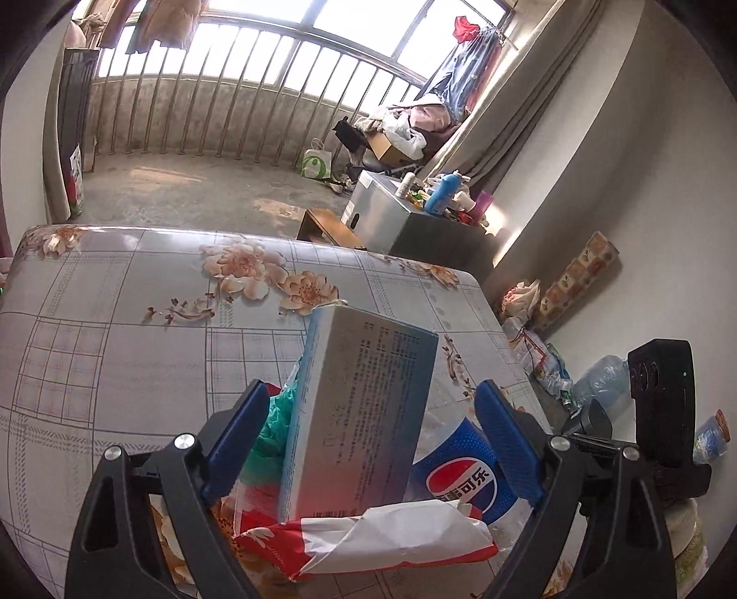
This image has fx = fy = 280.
Range to the flower-patterned table located at x=138, y=323? Reply in plain English.
It's 189 mm away.
Say which is nearer to the lens: the cabinet located at x=415, y=212 or the floor located at x=546, y=399. Reply in plain English.
The cabinet is closer to the camera.
how far the cabinet located at x=415, y=212 from the spot at x=542, y=261
Reply in plain English.
roughly 962 mm
What distance is the wooden stool located at x=327, y=226 from the camera at? Reply in plain English.
I'd estimate 1035 mm.
Please compare the spot at x=513, y=163 and the spot at x=542, y=261 and say which is nearer to the camera. Reply in plain English.
The nearer one is the spot at x=513, y=163.
Could you estimate how far the spot at x=538, y=208 is from the camera? Reply in plain English.
Depth: 1060 mm.
